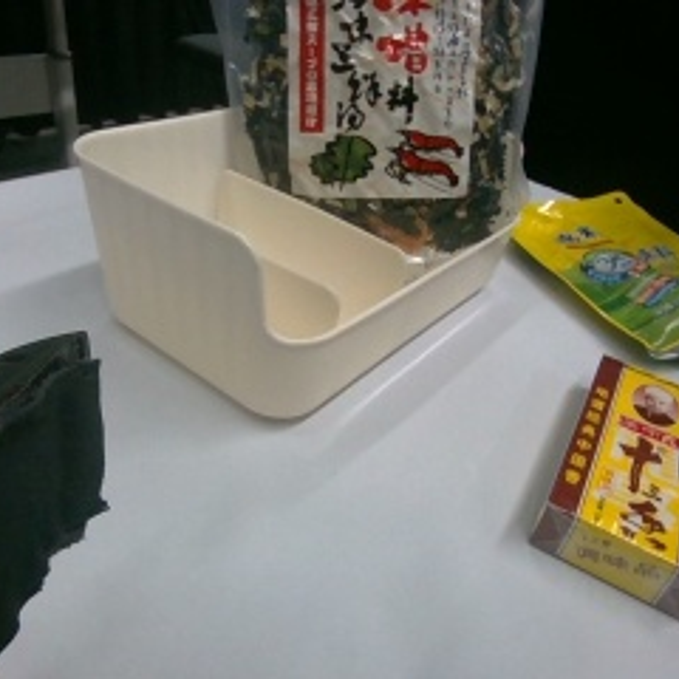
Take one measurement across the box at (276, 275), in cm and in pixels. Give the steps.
Real span ≈ 16.9 cm
Edges: (89, 202), (418, 330)
Apparent span = √((418 - 89)² + (330 - 202)²) = 353 px
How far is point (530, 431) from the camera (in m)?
0.29
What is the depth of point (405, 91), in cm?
31.8
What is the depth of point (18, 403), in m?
0.07
